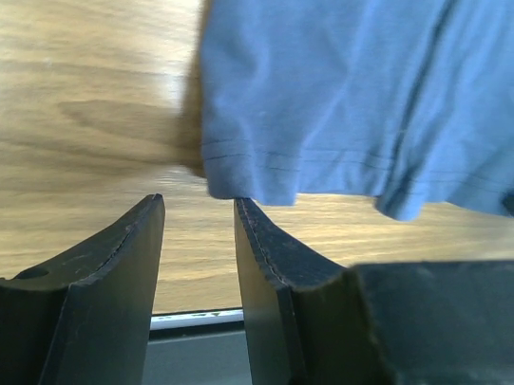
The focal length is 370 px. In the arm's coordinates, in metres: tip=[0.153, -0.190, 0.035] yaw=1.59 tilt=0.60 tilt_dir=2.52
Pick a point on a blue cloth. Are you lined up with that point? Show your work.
Blue cloth: pixel (358, 45)
Where the gripper would land if lowered straight down: (177, 175)
Error right in the picture ≈ 0.085 m
Error up in the picture ≈ 0.055 m
Picture right, in the arm's axes = (cos(yaw), sin(yaw)) = (cos(1.59), sin(1.59)) = (-0.019, 1.000)
Picture up, in the arm's axes = (-sin(yaw), cos(yaw)) = (-1.000, -0.019)
Move = error right × picture right + error up × picture up = 0.085 × (-0.019, 1.000) + 0.055 × (-1.000, -0.019) = (-0.057, 0.084) m
Goal = tip + move = (0.153, -0.190) + (-0.057, 0.084) = (0.096, -0.106) m
Distance to move = √((-0.057)² + 0.084²) = 0.102 m
Lined up (within 0.02 m)? 0.102 ≥ 0.02, so no
